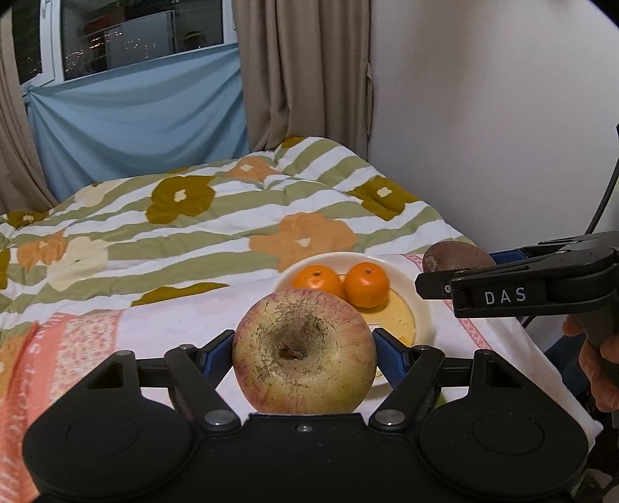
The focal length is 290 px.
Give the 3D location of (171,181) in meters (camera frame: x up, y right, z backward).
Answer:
(0.319, -0.490, -0.935)

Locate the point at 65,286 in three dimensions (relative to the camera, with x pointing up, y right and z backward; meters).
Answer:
(-0.050, -0.702, -0.626)

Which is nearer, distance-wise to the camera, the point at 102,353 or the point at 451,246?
the point at 451,246

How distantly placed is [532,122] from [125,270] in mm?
1243

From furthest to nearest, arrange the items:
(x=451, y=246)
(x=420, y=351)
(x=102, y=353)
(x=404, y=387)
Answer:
(x=102, y=353), (x=451, y=246), (x=420, y=351), (x=404, y=387)

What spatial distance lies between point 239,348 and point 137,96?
1480 millimetres

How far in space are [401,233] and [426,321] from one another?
1.627 ft

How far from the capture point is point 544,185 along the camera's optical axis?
60.4 cm

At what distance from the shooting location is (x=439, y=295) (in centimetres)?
16.6

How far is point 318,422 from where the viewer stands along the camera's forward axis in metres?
0.06

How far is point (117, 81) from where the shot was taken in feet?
3.06

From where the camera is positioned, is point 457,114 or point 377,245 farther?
point 457,114

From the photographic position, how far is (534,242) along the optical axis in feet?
2.27

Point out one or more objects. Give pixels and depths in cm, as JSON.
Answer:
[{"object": "apple", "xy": [304, 350], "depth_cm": 12.2}]

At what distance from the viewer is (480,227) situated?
90.5cm

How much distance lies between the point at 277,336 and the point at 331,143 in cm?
111.8

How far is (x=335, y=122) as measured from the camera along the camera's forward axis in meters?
1.32

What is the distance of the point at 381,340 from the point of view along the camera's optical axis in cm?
12.9
